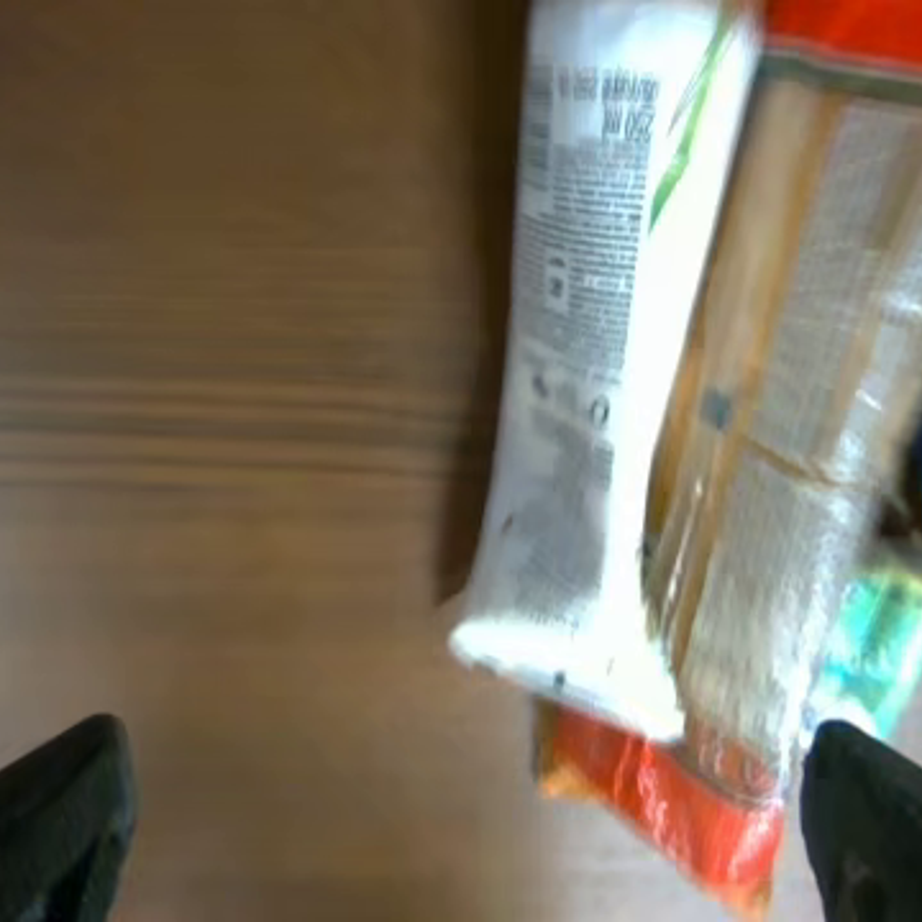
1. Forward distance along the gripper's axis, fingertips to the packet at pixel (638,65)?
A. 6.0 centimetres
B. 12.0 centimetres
B
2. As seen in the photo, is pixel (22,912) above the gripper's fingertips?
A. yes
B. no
B
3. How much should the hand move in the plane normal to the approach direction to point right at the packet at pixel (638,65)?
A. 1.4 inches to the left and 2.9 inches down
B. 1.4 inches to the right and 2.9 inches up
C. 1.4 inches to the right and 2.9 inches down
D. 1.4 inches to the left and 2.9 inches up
B
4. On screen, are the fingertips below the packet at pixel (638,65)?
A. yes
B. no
A
